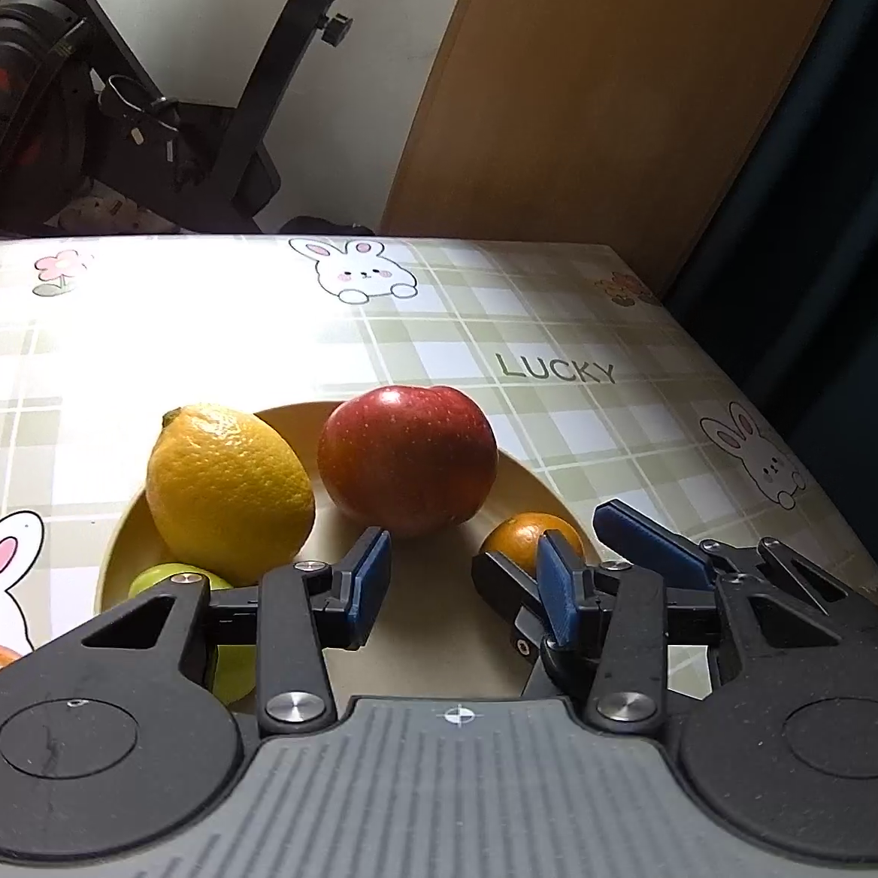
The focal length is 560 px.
**Question:** How wide should I open the fingers to get around the red apple at (407, 458), in centimetres? Number only.
**Answer:** 6.6

**Question:** What's the range from the camera to the yellow fruit at (228, 489), in centimetres? Number only.
**Answer:** 16.0

**Question:** Depth-wise, the small orange at (519, 533) or the green apple at (236, 658): which comes first?
**Answer:** green apple

